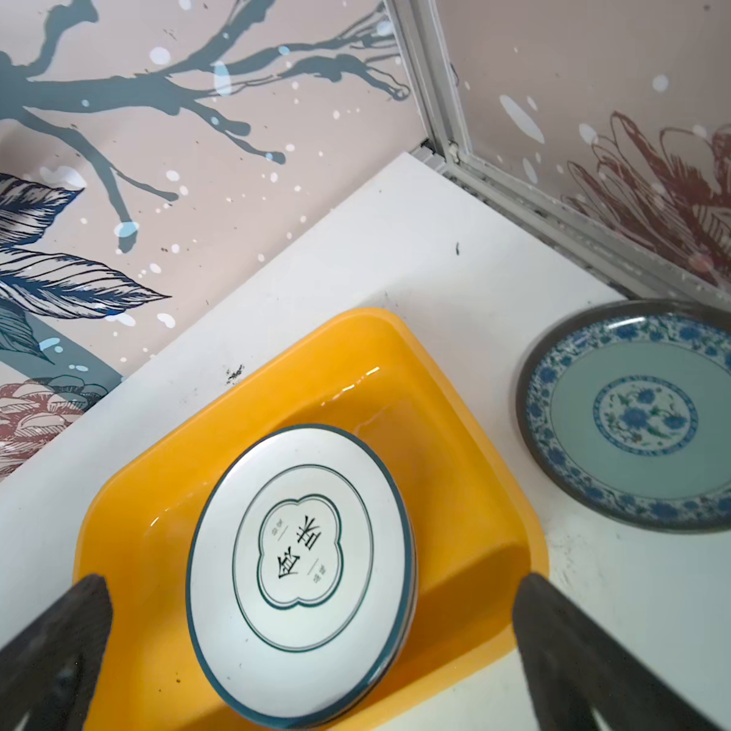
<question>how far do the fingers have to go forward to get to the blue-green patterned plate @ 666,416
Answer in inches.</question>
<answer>6.4</answer>
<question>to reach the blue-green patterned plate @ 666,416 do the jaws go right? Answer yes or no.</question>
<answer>Yes.</answer>
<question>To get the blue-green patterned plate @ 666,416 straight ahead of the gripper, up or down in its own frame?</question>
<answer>down</answer>
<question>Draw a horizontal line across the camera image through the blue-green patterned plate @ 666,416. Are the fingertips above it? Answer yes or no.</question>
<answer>No.</answer>
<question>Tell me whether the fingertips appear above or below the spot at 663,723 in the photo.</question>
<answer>Above.</answer>
